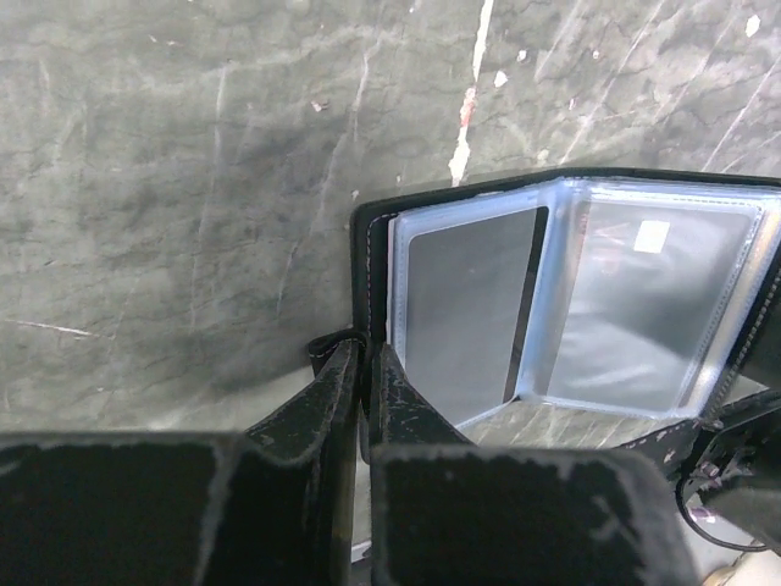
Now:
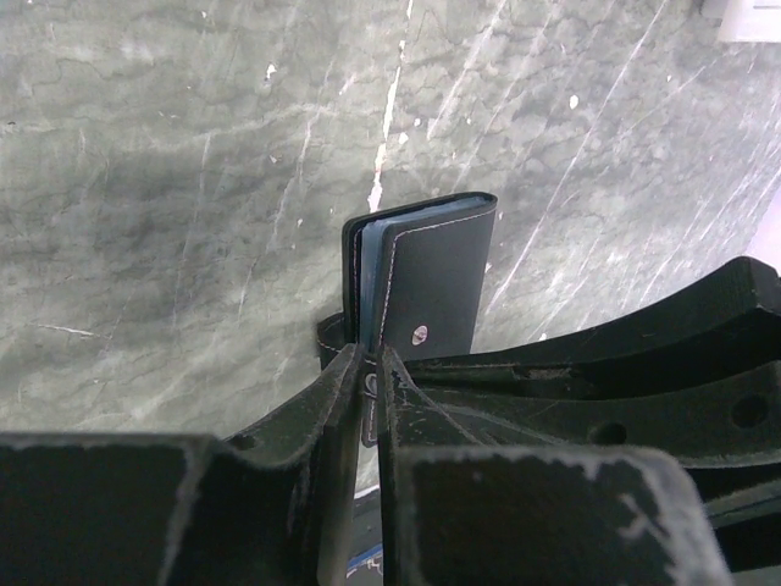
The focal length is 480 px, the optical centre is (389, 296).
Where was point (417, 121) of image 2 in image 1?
[522, 54]
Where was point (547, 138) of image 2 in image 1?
[707, 81]
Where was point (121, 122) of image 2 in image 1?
[97, 51]
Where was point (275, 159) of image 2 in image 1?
[319, 106]
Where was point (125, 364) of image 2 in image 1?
[134, 370]
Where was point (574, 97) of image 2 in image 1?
[754, 18]
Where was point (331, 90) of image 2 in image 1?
[398, 6]
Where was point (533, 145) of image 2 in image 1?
[686, 91]
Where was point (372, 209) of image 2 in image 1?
[454, 178]
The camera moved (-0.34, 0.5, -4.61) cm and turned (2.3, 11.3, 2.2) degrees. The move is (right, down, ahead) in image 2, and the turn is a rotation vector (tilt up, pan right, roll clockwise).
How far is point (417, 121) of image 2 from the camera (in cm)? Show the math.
Same point in image 1: (522, 54)
Lens distortion: small
Corrected for the turn = (522, 54) rotated by (-2.3, -11.3, -2.2) degrees = (414, 82)
Disparity in y = 82 - 121 = -39 px
Pixels from centre = 82 - 296 = -214 px
Depth = (focal length · move down - pixels from centre · move ahead) / disparity = (480 · 0.5 - (-214) · (-4.61)) / (-39) = (240 - 986.54) / (-39) = -746.54 / (-39) = 19.1 cm
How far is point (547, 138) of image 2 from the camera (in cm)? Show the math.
Same point in image 1: (707, 81)
Lens distortion: small
Corrected for the turn = (707, 81) rotated by (-2.3, -11.3, -2.2) degrees = (575, 114)
Disparity in x = 575 - 547 = 28 px
Pixels from centre = 575 - 389 = 186 px
Depth = (focal length · move right - pixels from centre · move ahead) / disparity = (480 · (-0.34) - 186 · (-4.61)) / 28 = (-163.2 - (-857.46)) / 28 = 694.26 / 28 = 24.8 cm
